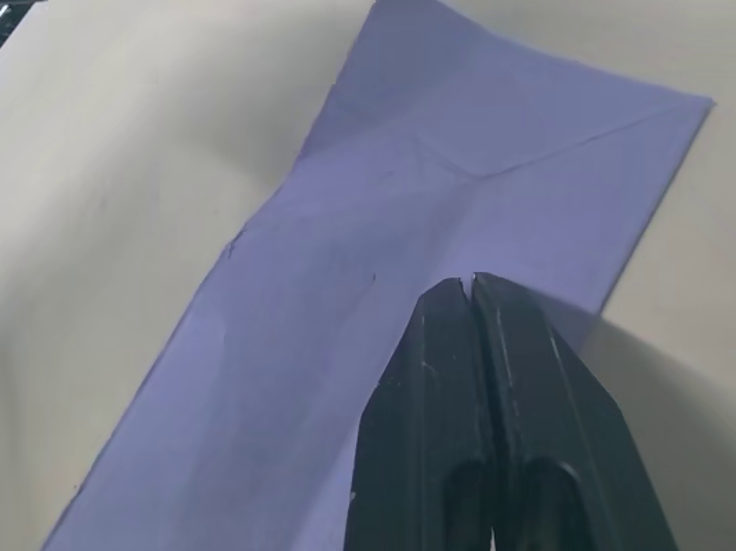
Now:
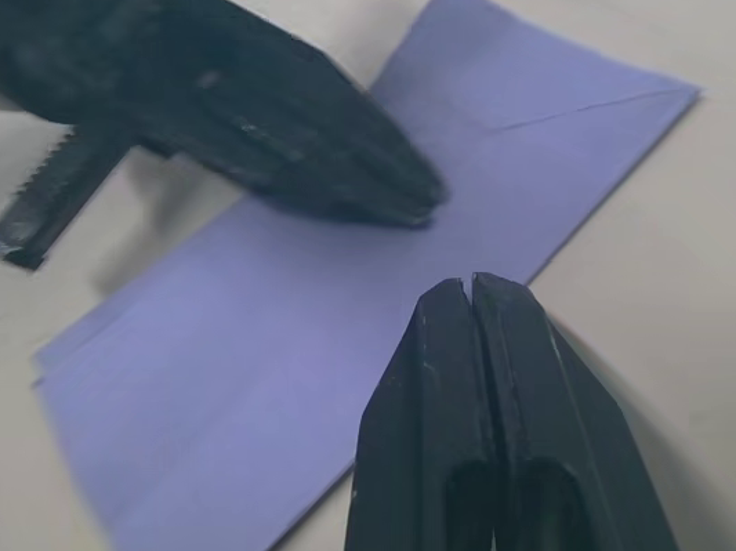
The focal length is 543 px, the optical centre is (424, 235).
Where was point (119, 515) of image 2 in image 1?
out of view
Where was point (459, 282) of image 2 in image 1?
on the gripper
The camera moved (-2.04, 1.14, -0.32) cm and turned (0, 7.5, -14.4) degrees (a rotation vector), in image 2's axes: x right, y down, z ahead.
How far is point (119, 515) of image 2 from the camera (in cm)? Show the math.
In image 1: out of view, so can't triangulate
Depth ≈ 10.3 cm
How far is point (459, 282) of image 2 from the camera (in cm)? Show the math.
In image 1: it moves with the camera, so can't triangulate
Depth ≈ 8.8 cm
